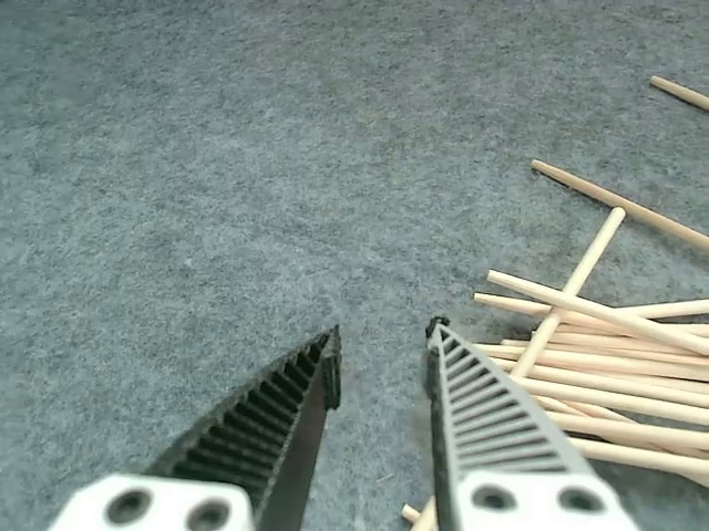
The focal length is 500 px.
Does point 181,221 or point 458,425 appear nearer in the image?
point 458,425

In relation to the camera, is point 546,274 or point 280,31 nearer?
point 546,274

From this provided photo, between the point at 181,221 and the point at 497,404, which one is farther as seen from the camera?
the point at 181,221

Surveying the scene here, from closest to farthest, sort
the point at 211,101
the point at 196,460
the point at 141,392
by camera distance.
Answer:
1. the point at 196,460
2. the point at 141,392
3. the point at 211,101

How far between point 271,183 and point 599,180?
160 millimetres

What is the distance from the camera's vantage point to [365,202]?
24.3 centimetres

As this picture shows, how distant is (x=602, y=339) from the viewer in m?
0.19

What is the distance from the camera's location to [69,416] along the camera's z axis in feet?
0.63

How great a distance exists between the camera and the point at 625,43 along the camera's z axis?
0.988ft

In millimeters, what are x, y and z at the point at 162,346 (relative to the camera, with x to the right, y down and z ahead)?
(-75, 36, 207)

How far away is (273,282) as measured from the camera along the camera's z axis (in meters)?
0.22

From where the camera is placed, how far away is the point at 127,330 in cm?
21.1

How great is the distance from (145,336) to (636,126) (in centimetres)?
26.3

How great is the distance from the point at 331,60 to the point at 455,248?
0.14m

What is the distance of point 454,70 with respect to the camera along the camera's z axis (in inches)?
11.42

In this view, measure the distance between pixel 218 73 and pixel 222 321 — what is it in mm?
162

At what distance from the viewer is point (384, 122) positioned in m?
0.27

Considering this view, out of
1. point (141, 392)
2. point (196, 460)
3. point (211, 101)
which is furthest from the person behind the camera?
point (211, 101)

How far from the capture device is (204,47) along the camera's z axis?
0.31m

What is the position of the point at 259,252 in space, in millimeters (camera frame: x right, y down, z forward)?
(-39, -3, 228)

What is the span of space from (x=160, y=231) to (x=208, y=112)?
8.2cm

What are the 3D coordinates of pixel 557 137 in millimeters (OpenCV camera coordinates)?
(110, -63, 262)

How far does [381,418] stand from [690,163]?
204 millimetres
